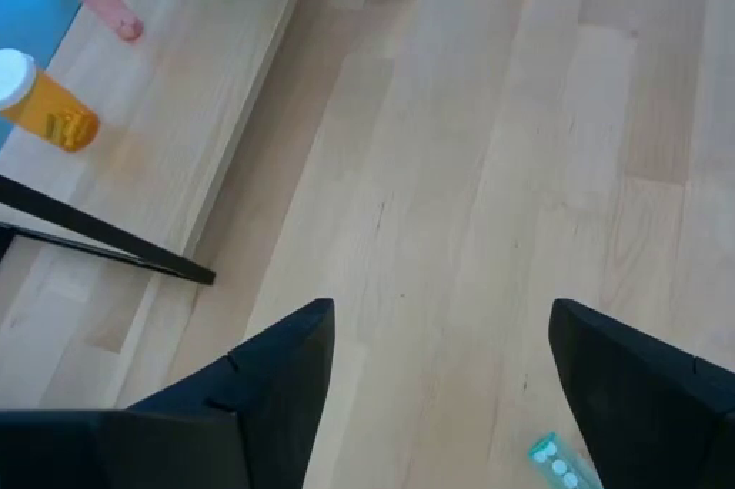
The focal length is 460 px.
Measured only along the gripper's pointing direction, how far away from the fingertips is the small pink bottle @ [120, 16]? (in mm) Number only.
317

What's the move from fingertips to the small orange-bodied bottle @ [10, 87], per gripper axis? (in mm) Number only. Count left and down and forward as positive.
[+267, -52, +221]

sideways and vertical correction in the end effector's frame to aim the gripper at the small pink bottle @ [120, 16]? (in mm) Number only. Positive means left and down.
[+239, -105]

